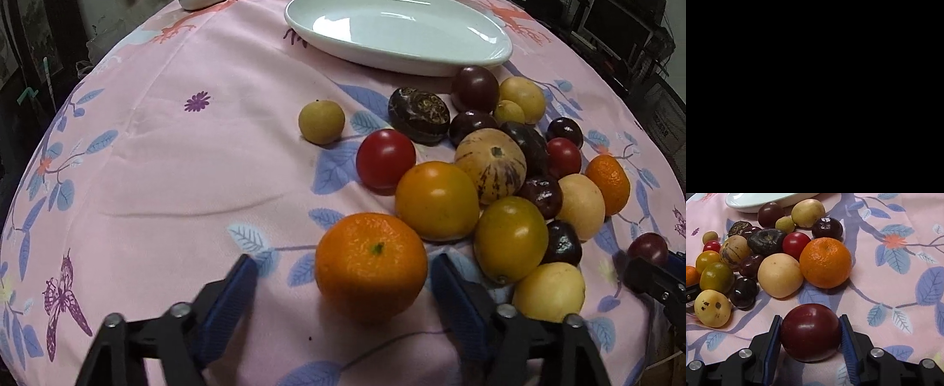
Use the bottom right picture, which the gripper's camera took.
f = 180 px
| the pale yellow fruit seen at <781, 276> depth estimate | 15.3 cm |
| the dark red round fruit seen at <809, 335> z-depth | 9.3 cm |
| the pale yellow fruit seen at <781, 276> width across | 4.1 cm |
